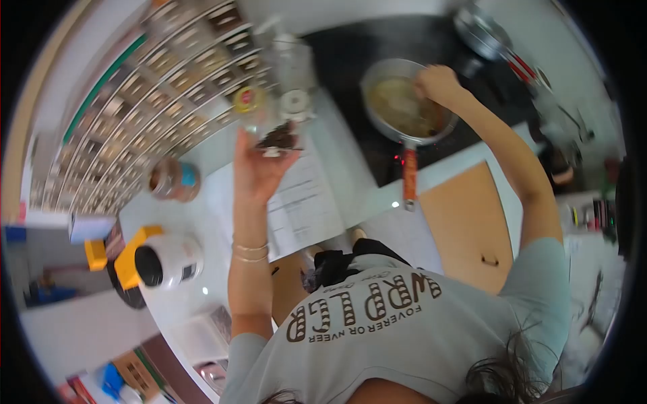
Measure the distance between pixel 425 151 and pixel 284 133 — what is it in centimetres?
32.9

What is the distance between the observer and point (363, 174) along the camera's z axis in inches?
21.66

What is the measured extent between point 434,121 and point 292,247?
0.51 metres

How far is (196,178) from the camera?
1.884ft

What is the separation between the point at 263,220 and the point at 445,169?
1.720 feet

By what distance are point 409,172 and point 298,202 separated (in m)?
0.30

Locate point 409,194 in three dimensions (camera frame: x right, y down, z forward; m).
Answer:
(0.167, -0.026, 0.351)

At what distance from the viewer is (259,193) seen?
305 mm

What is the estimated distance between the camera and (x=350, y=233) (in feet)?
4.34

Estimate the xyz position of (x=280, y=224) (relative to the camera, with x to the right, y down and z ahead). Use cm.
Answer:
(-10.2, 4.2, 55.7)

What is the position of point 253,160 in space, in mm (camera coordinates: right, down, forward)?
(-100, -75, 303)

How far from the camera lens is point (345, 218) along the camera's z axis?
0.55 meters

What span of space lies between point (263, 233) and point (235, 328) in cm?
19.2

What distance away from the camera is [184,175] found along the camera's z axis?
521 millimetres

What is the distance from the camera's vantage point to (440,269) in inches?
50.73

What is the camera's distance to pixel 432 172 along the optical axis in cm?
52.1

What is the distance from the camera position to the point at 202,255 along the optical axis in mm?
586
